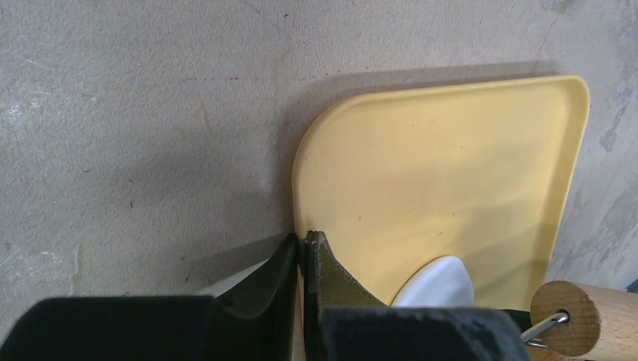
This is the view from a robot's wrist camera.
- To slip past the wooden roller @ (596, 336) without contact, should the gripper travel along the right or left part of the frame?
- Left.
- Could a small rightward step, from the camera's view, help line the gripper up with the wooden roller @ (596, 336)?
- Yes.
- Starting at the middle of the photo, does the path to the yellow tray @ (432, 171) head away from or towards the right border?
- Towards.
